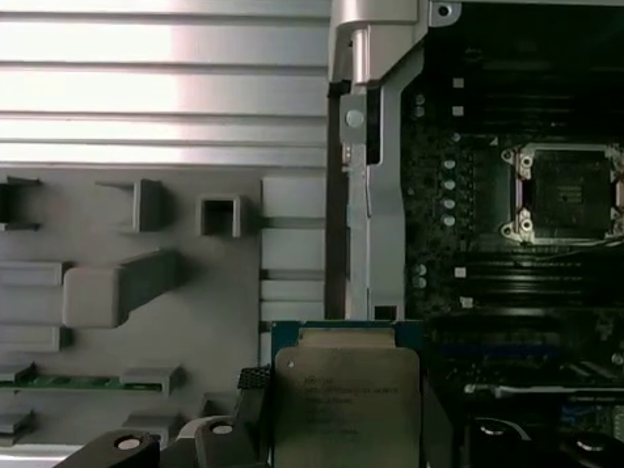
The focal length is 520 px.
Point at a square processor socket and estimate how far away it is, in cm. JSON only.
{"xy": [566, 182], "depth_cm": 38.2}
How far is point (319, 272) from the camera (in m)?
0.400
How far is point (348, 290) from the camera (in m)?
0.374
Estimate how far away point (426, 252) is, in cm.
38.1
